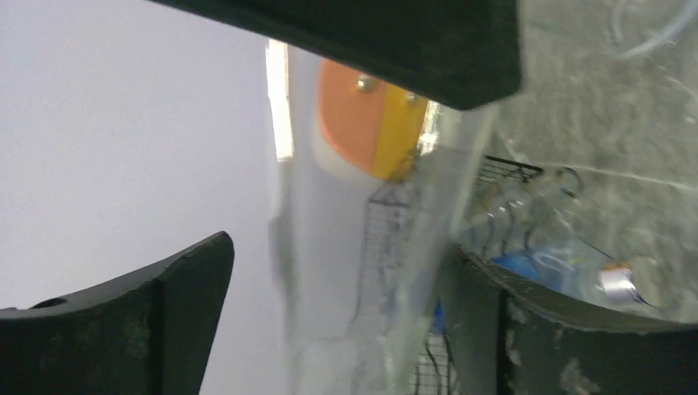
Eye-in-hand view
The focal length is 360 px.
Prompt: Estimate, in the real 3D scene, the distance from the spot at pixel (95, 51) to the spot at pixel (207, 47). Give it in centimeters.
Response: 18.1

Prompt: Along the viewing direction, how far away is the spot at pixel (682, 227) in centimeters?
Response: 25.7

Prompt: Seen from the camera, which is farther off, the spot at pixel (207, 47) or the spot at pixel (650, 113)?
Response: spot at pixel (207, 47)

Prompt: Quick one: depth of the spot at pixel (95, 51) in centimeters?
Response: 60.1

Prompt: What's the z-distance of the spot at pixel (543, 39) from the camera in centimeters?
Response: 44.1

